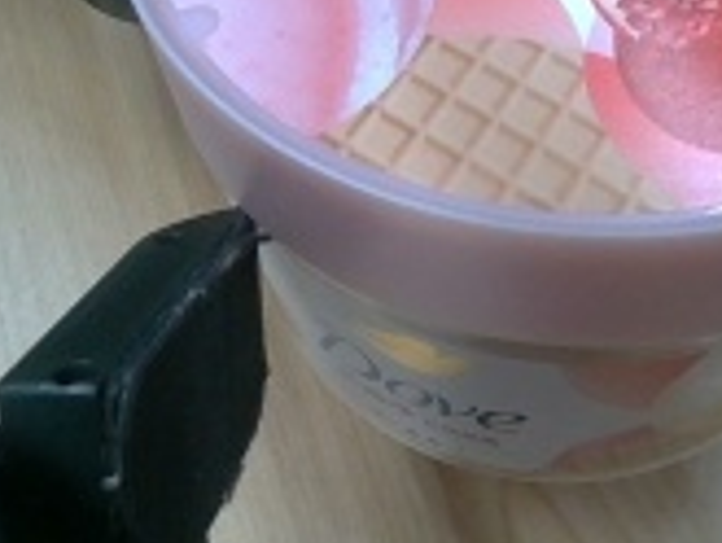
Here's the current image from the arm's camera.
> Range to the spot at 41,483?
7 centimeters.
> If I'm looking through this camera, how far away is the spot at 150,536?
7 centimeters.
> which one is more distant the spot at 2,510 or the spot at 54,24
The spot at 54,24.
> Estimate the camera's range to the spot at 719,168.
7 centimeters.
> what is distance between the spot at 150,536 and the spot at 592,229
4 centimeters.
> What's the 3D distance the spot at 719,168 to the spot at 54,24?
21 centimeters.
